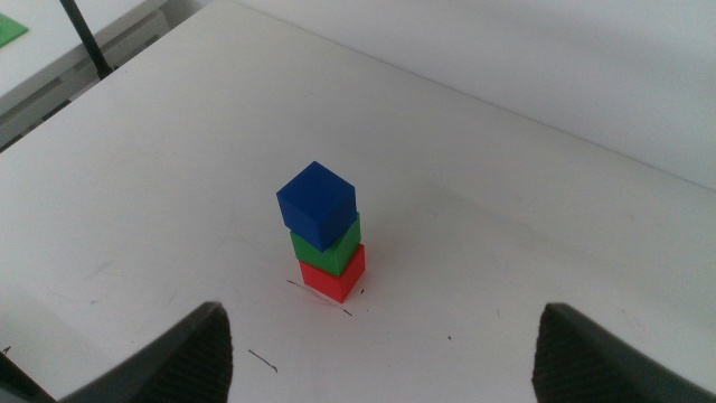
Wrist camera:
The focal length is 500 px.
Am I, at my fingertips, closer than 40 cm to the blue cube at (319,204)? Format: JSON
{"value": true}

